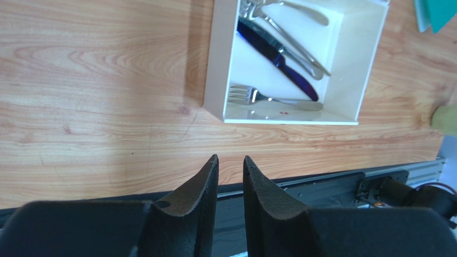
the dark knife located at (248, 34) lateral side vs the fingertips ... right
fingers to the dark knife located at (248, 34) forward along the approach axis ... 211 mm
